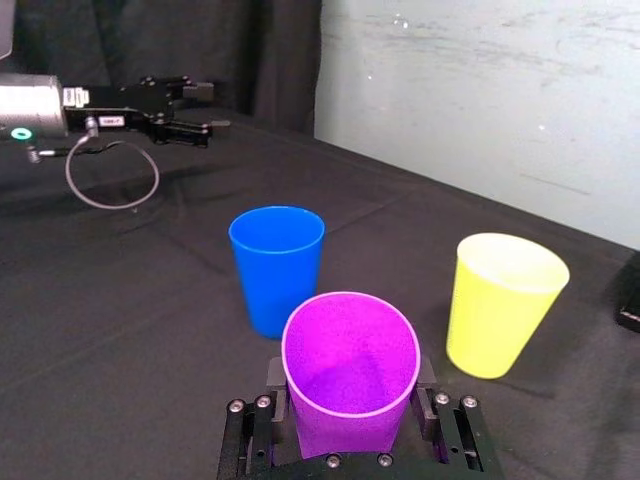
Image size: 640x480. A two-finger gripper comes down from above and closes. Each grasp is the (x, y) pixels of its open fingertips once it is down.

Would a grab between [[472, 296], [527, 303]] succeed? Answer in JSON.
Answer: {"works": false, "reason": "too_narrow"}

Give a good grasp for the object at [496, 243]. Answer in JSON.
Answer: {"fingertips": [[434, 275], [571, 321]]}

